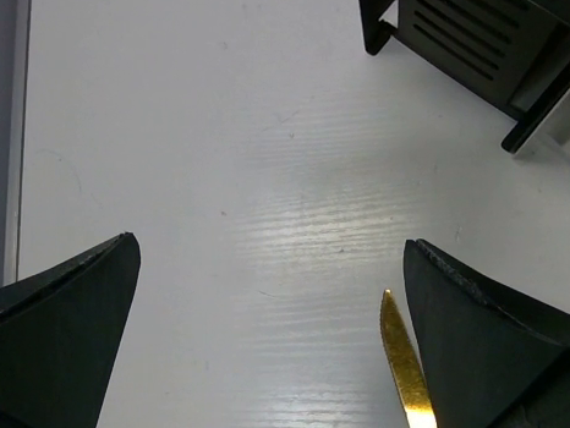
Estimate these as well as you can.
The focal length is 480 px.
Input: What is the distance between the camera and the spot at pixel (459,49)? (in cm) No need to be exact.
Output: 23 centimeters
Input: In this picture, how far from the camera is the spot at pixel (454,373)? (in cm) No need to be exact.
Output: 11 centimeters
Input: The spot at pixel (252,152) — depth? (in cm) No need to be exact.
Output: 31 centimeters
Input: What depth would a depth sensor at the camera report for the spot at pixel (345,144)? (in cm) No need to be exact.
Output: 30 centimeters
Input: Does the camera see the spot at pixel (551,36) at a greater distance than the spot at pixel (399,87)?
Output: no
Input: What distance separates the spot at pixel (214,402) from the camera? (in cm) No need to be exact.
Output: 29 centimeters
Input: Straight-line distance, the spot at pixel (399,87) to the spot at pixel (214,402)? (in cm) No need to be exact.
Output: 22 centimeters
